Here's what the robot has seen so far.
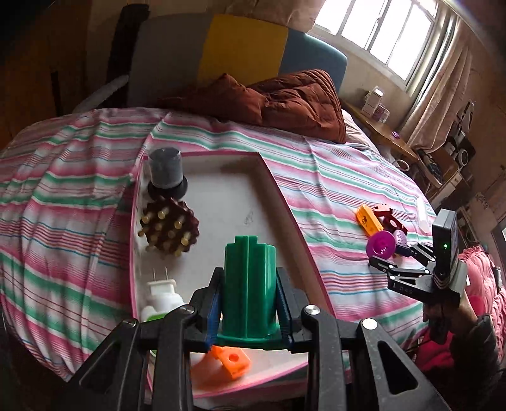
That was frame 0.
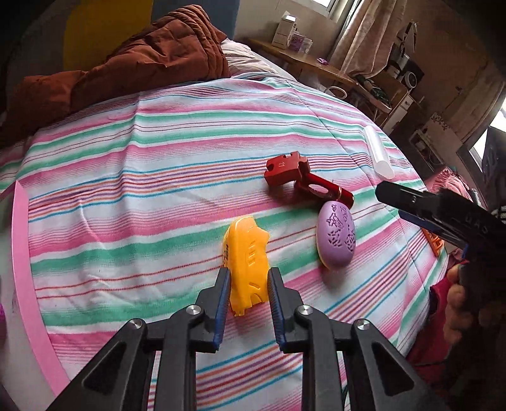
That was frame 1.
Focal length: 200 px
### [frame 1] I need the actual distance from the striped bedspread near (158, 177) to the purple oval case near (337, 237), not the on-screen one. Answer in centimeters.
17.4 cm

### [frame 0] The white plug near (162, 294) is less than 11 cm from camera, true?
No

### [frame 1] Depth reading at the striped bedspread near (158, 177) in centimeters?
17.1 cm

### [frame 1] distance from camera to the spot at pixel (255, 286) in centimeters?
11.4 cm

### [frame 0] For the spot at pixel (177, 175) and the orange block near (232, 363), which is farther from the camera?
The spot at pixel (177, 175)

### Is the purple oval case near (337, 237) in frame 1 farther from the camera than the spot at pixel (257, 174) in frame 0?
No

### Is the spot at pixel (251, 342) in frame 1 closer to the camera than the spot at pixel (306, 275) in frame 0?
Yes

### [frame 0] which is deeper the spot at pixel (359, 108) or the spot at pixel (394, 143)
The spot at pixel (359, 108)

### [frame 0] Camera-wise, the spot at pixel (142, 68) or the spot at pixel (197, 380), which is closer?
The spot at pixel (197, 380)

